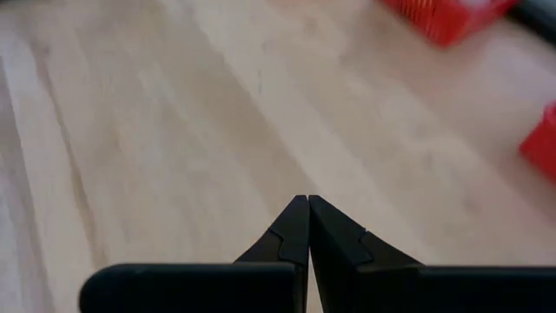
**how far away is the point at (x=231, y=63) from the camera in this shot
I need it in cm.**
That's 32.4 cm.

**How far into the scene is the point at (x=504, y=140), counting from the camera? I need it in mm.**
Approximately 255 mm.

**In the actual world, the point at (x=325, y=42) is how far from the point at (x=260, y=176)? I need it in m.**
Looks like 0.181 m.

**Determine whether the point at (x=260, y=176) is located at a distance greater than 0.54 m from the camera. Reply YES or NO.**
NO

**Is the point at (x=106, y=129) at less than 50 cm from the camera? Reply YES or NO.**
YES

